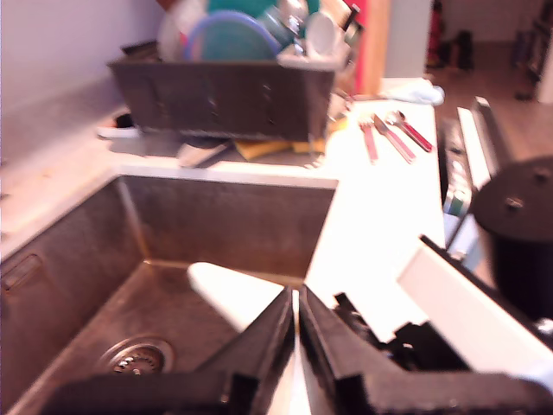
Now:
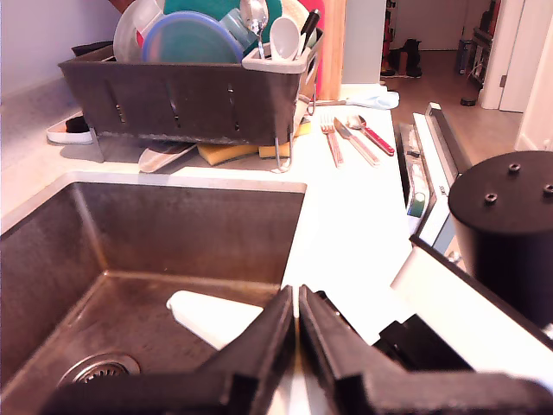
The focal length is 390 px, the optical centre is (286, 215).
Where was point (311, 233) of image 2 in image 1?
[340, 229]
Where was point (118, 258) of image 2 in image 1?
[158, 247]
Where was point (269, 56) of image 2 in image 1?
[305, 52]
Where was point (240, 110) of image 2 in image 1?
[275, 106]
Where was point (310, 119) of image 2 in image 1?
[347, 115]
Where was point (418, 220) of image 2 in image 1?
[457, 218]
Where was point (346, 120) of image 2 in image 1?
[385, 116]
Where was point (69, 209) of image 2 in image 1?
[114, 200]
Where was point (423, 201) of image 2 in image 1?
[462, 199]
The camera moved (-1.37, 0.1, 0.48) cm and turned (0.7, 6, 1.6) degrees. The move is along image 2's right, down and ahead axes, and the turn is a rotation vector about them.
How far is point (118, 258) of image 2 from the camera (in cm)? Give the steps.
Same point in image 1: (158, 247)
Lens distortion: small
Corrected for the turn = (158, 247) rotated by (-0.7, -6, -1.6) degrees = (112, 258)
Shift in x = 112 - 118 = -6 px, too small to triangulate
Estimated depth ~ 67.3 cm
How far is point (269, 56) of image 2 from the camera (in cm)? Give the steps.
Same point in image 1: (305, 52)
Lens distortion: small
Corrected for the turn = (305, 52) rotated by (-0.7, -6, -1.6) degrees = (260, 58)
Shift in x = 260 - 269 = -9 px, too small to triangulate
Estimated depth ~ 52.9 cm
